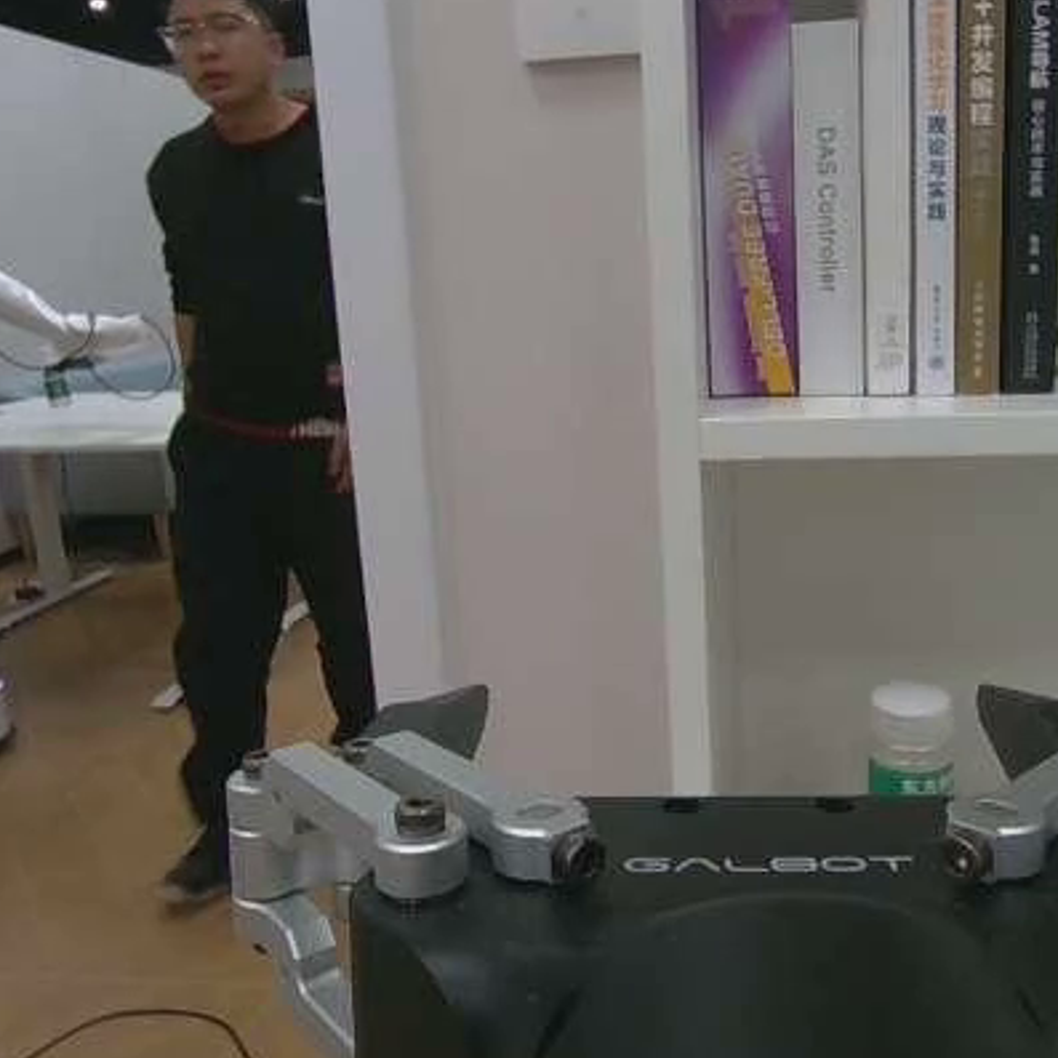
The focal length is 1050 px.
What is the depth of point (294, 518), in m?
1.695
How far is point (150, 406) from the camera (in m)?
3.168
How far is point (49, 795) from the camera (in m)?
2.355
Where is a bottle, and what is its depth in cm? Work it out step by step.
Position in the image: (910, 763)
Edge pixels: (875, 739), (950, 739)
Size in the image = 950 - 875 = 75 px
Physical size: about 3.5 cm
Depth = focal length * physical size / size in the image = 1050 * 3.5 / 75 = 49.0 cm
